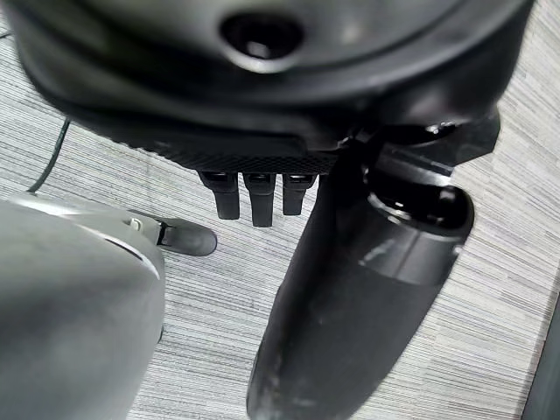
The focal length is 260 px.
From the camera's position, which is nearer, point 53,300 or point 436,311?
point 53,300

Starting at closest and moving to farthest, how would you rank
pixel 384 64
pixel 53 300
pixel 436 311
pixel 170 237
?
pixel 384 64 < pixel 53 300 < pixel 170 237 < pixel 436 311

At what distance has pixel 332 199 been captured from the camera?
0.07 m

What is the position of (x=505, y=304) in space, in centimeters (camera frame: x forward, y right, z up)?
(84.6, 67.8, -26.7)

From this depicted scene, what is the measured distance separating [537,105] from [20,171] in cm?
133.0

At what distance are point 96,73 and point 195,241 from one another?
51.1 centimetres

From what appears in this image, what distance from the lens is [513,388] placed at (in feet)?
2.93

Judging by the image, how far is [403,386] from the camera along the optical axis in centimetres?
73.3

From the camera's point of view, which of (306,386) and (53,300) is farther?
(53,300)

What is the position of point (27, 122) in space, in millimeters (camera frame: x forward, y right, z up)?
(477, -483, 177)

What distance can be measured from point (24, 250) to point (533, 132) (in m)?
1.15

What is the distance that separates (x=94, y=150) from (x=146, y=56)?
1.923 ft

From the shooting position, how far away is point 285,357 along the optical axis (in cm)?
8.1

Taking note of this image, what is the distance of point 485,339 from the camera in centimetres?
82.3

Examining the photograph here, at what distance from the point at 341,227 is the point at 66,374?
14.3cm

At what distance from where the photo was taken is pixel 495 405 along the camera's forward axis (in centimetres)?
87.3

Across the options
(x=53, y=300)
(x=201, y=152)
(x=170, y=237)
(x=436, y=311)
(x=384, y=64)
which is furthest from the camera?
(x=436, y=311)

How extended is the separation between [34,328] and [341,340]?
12.1 centimetres

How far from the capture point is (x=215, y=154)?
74 millimetres

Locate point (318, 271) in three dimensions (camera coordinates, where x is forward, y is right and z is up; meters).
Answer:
(0.072, 0.007, -0.014)

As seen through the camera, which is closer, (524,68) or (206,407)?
(206,407)

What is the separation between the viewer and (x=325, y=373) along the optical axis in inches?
3.08

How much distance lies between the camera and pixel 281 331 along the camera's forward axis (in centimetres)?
8.3
